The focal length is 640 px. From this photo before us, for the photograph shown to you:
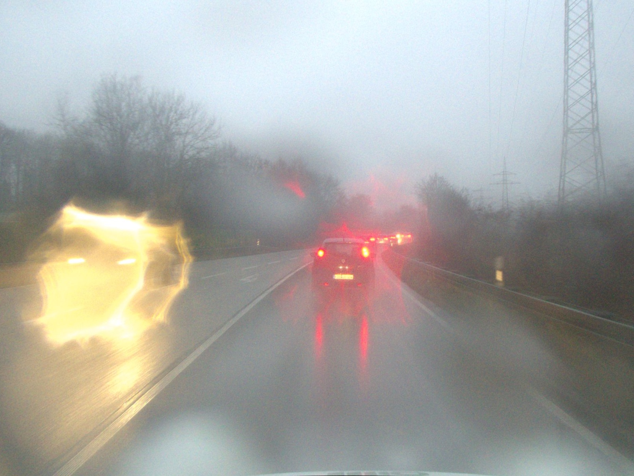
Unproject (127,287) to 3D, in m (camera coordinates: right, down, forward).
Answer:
(-5.31, 1.32, 18.24)

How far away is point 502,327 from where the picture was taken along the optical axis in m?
10.7

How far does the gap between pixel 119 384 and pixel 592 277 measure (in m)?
11.7

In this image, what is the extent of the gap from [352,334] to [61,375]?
9.05 meters

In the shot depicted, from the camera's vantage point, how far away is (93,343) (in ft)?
30.0

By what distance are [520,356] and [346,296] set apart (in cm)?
716

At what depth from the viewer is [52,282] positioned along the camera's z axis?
2023 centimetres

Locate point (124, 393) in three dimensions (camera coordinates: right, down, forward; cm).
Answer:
(-184, 143, 624)

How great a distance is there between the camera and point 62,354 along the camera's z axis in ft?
27.4

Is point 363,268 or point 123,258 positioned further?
point 123,258

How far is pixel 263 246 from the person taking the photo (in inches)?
2090

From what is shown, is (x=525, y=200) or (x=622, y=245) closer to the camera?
(x=622, y=245)

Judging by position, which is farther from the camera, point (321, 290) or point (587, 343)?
point (321, 290)

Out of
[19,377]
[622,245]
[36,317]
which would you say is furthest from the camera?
[622,245]

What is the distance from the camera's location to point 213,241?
42.6 meters

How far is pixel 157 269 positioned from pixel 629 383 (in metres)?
14.4

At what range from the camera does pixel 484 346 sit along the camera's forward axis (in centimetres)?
883

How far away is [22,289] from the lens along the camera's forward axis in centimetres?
1855

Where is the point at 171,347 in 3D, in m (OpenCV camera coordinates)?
(-1.98, 1.42, 8.82)

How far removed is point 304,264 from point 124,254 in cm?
581

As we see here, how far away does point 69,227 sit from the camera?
78.7 ft

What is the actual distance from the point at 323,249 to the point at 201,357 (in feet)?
25.8

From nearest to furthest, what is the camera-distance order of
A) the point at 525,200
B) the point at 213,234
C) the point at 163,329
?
the point at 163,329
the point at 525,200
the point at 213,234
